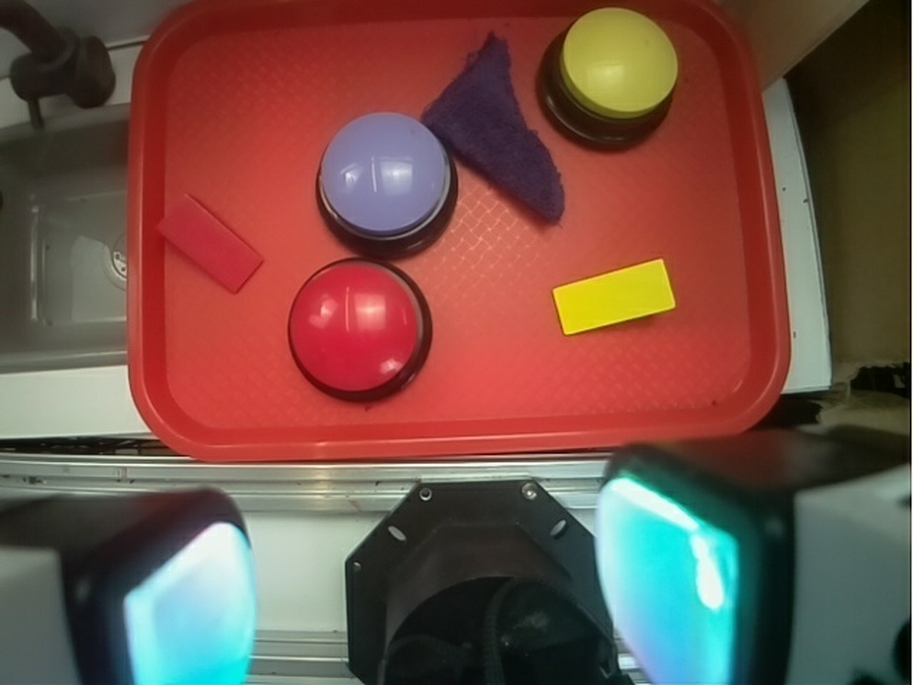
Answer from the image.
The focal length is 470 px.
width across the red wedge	3 cm
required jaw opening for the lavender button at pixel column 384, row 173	7 cm
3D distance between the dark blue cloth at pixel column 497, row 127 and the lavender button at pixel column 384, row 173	8 cm
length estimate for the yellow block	7 cm
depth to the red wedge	28 cm
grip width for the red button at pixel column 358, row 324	8 cm
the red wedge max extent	6 cm
